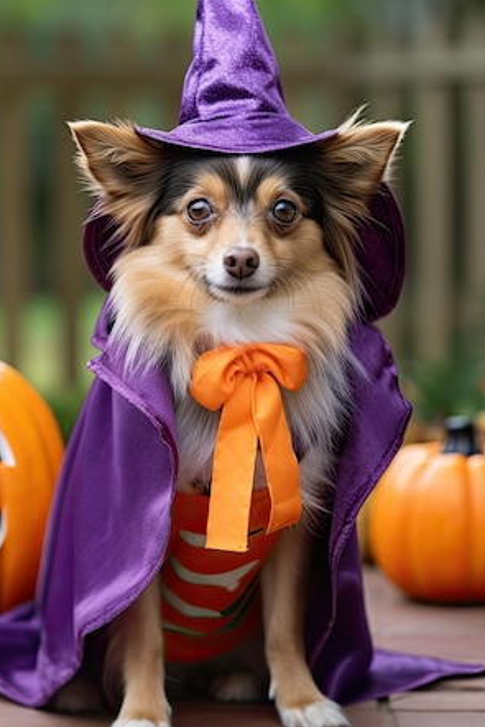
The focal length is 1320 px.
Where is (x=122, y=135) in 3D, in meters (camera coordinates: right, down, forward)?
(-0.26, -0.48, 2.79)

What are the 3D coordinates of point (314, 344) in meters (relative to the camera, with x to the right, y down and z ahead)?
(0.16, -0.04, 2.88)

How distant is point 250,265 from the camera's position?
2682 mm

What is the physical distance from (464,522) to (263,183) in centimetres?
148

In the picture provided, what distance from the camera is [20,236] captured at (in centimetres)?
704

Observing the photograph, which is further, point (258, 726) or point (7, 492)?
point (7, 492)

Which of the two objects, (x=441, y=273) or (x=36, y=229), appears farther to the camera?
(x=36, y=229)

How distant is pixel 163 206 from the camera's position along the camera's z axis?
2837 mm

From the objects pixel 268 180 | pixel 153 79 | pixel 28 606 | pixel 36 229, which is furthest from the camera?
pixel 36 229

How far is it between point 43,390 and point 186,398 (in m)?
3.89

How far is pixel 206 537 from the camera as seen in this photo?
2838 millimetres

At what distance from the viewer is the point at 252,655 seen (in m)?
3.19

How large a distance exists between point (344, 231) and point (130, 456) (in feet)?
2.27

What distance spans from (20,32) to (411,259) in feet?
9.29

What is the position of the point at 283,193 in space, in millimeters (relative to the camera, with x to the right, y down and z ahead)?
(87, -359, 2769)

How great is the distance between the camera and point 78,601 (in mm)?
2927

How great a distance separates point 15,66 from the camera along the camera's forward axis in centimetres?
687

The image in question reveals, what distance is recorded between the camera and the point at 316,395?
9.48 ft

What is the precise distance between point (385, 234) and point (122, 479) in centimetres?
82

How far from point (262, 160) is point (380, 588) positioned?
185cm

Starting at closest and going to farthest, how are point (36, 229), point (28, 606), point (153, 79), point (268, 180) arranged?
point (268, 180)
point (28, 606)
point (153, 79)
point (36, 229)

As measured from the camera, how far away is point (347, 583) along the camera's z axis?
3068mm

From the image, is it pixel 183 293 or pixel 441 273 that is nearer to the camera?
pixel 183 293
